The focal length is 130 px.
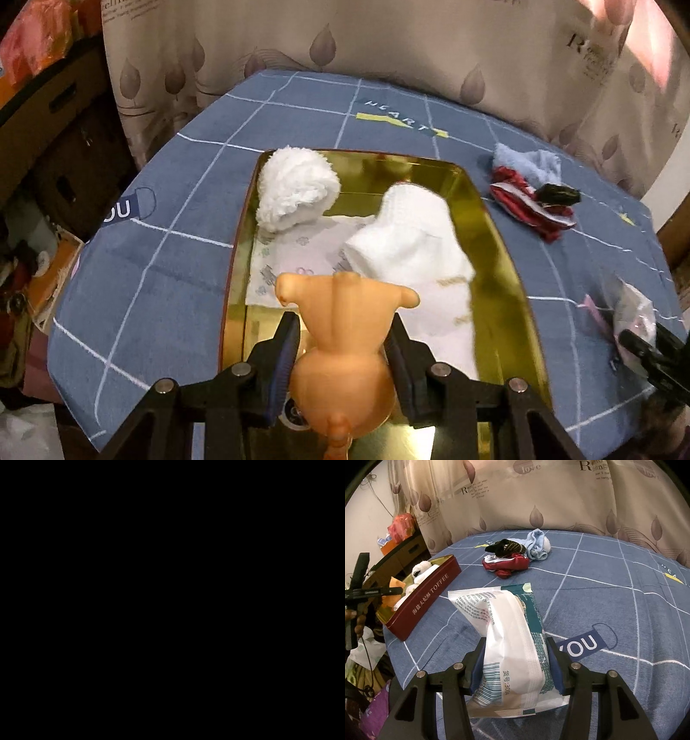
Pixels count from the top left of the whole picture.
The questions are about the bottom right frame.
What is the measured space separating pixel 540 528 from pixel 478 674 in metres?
0.499

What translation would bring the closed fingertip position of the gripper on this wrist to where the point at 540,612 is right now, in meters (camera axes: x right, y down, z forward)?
(0.030, -0.028, 0.040)

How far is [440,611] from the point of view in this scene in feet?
0.694

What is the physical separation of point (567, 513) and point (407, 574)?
1.070 m

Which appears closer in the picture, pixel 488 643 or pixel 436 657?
pixel 488 643

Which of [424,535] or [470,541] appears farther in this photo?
[424,535]

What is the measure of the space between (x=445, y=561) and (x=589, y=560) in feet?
1.057

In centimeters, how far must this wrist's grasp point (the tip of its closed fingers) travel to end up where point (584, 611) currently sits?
9.4

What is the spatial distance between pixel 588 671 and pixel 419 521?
0.962 metres

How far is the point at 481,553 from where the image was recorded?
0.377m

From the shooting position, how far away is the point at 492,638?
9.1 centimetres

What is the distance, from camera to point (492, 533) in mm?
540

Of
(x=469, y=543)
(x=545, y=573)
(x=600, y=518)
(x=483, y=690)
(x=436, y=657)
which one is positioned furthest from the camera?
(x=469, y=543)

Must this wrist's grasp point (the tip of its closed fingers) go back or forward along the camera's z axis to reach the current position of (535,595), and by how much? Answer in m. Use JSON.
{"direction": "forward", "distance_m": 0.065}

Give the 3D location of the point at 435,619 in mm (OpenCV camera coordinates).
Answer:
(-141, 21, 200)

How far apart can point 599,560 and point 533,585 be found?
16.4 centimetres

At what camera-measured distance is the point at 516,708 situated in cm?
7.7

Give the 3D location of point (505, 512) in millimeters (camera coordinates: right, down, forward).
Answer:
(-45, -374, 431)

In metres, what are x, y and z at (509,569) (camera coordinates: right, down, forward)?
(-0.013, -0.067, 0.237)

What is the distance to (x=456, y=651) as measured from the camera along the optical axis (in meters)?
0.146

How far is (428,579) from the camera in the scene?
22.7 centimetres

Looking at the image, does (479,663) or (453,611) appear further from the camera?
(453,611)

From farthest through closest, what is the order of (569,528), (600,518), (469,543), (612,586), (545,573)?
(469,543) > (569,528) > (600,518) > (545,573) > (612,586)

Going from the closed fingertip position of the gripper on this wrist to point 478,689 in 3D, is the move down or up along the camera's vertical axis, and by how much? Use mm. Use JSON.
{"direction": "down", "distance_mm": 19}

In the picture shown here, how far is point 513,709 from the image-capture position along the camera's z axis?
76 millimetres

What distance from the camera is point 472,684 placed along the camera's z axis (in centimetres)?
6.5

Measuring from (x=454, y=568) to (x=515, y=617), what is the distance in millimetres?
271
